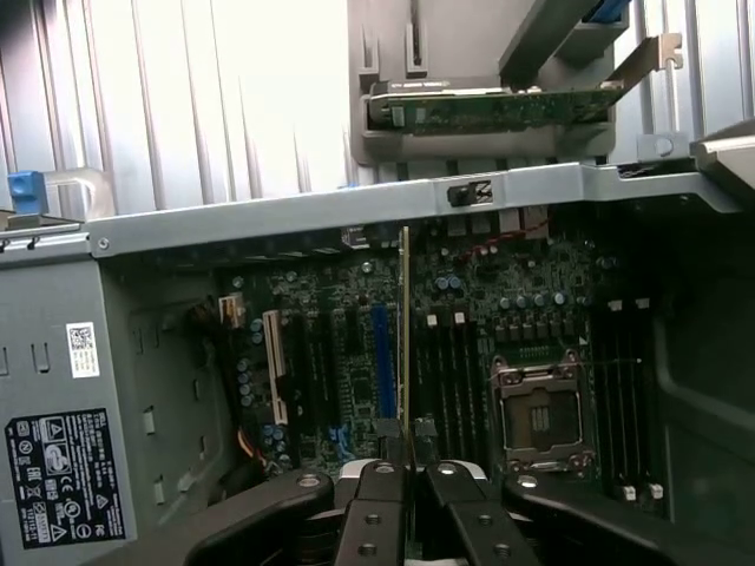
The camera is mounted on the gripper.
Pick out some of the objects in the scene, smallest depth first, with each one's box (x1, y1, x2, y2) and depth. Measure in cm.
- green expansion card: [368, 79, 625, 136]; 29.9 cm
- green computer motherboard: [219, 215, 651, 489]; 36.0 cm

